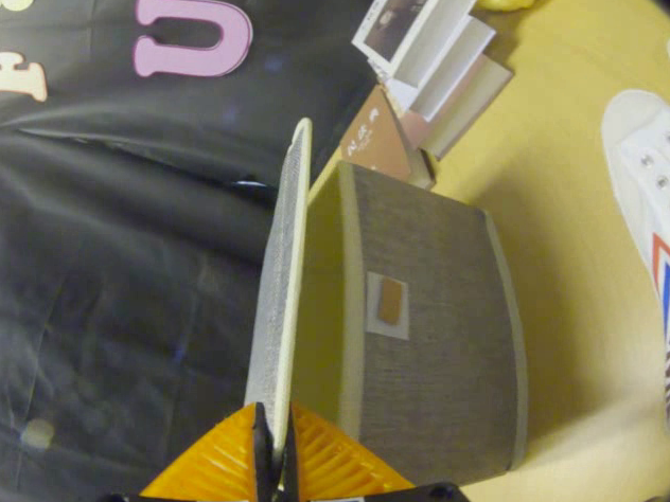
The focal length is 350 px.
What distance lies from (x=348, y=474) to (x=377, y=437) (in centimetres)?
8.8

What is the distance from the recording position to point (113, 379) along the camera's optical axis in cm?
65.2

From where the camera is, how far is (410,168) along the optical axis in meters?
0.44

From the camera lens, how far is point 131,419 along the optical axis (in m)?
0.62

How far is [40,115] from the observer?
769 mm

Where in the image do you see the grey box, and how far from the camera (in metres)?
[435, 321], 0.219 metres

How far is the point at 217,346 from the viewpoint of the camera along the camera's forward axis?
0.81 metres

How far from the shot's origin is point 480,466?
180mm

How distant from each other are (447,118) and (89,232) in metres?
0.94

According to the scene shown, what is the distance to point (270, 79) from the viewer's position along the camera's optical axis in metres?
0.79

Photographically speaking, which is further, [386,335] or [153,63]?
[153,63]

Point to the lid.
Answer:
(281,279)

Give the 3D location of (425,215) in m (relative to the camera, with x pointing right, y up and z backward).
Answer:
(0.074, 0.033, -0.274)

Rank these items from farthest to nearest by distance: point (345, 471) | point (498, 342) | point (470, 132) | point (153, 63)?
point (153, 63)
point (470, 132)
point (498, 342)
point (345, 471)

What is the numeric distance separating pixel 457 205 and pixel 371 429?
236mm

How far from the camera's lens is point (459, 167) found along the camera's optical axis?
405mm

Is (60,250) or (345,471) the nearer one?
(345,471)

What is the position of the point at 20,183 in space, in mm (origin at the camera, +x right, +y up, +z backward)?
(-994, 281, -765)

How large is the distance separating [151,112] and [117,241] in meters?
0.45
